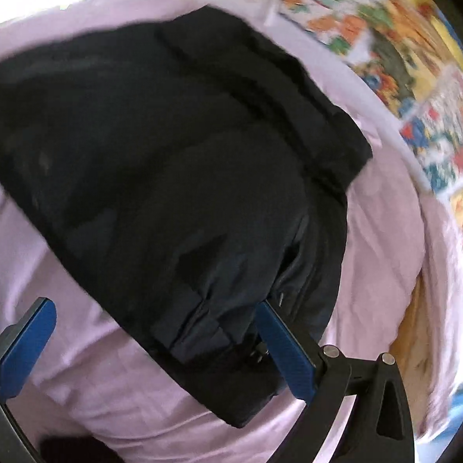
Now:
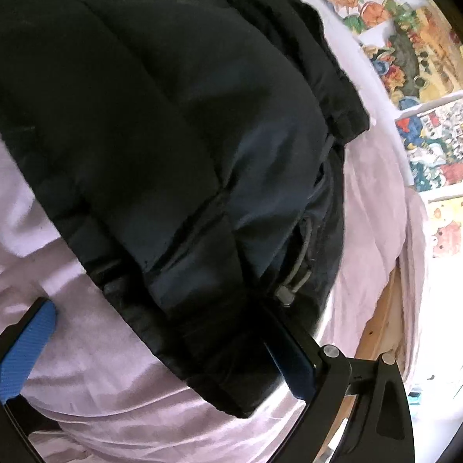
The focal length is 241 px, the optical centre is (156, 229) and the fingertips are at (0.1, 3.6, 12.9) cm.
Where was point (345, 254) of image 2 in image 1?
[355, 291]
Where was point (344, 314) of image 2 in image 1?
[355, 346]
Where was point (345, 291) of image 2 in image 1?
[355, 326]
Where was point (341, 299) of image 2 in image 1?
[350, 335]
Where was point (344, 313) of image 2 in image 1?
[356, 349]
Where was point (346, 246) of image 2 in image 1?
[356, 284]
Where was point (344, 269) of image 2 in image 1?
[354, 305]
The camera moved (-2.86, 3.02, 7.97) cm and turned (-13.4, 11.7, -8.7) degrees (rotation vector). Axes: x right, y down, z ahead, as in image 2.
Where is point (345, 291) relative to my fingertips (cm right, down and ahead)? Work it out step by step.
Match in image 1: (355, 326)
Lens distortion: too large to triangulate
Estimated depth ≈ 21.2 cm
Right of the camera ≈ 22.3 cm
Down from the camera ≈ 7.4 cm
Offset = (right, down, depth) − fingertips = (22.3, 7.4, 21.2) − (0.1, 3.6, 12.9) = (22.2, 3.8, 8.3) cm
Is that point where the fingertips would close? no
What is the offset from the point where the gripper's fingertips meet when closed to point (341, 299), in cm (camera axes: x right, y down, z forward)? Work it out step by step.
Match in image 1: (350, 335)
Lens distortion: too large to triangulate
Estimated depth ≈ 20.6 cm
Right of the camera ≈ 21.2 cm
Down from the camera ≈ 8.1 cm
Offset = (right, down, depth) − fingertips = (21.2, 8.1, 20.6) − (0.1, 3.6, 12.9) = (21.1, 4.5, 7.7) cm
Is that point where the fingertips would close? no
